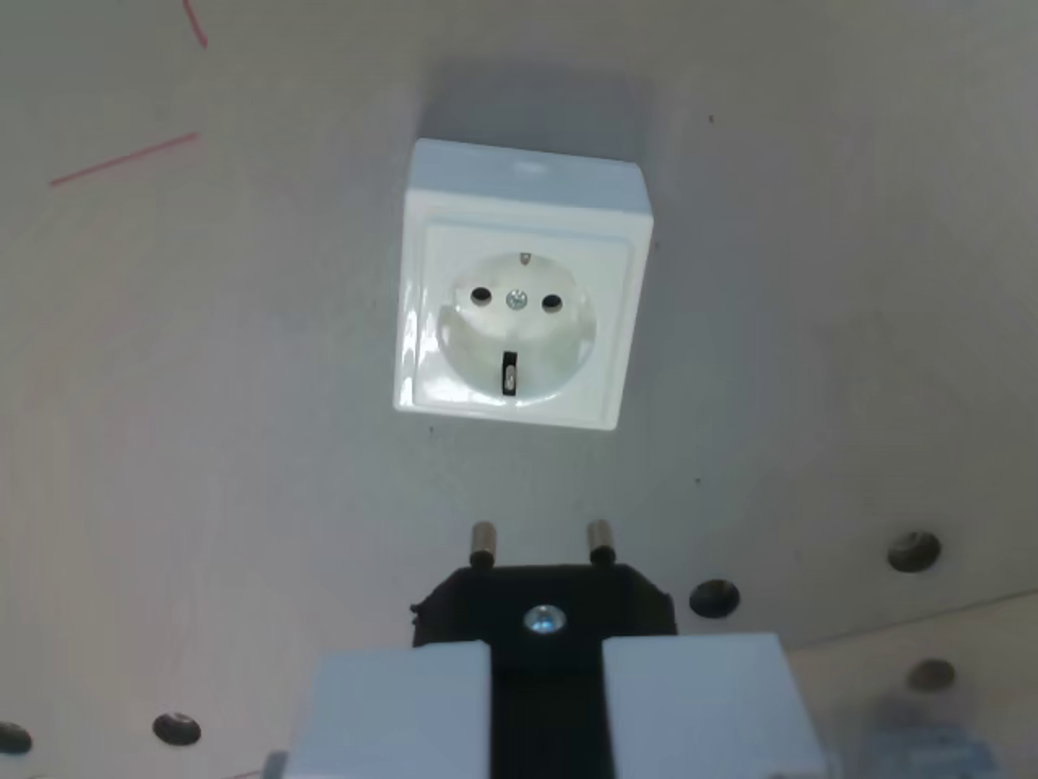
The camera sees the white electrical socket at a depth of 25.4 cm.
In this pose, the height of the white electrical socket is 5.3 cm.
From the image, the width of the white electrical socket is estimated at 5.9 cm.
